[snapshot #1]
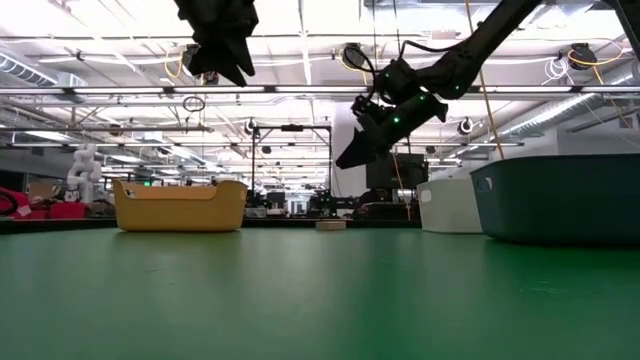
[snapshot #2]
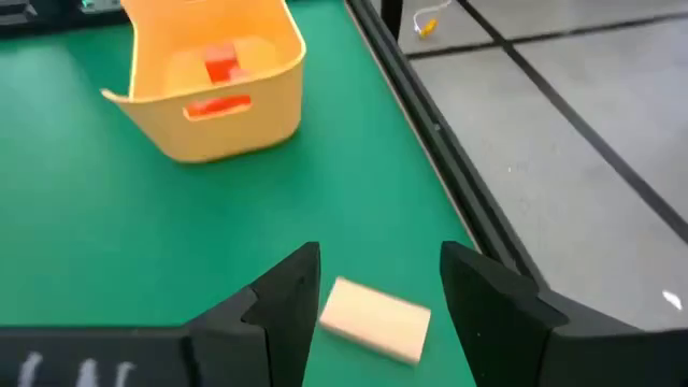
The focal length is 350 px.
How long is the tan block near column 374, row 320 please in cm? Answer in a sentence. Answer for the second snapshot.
The estimated length of the tan block near column 374, row 320 is 6.1 cm.
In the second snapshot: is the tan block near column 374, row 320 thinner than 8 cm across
yes
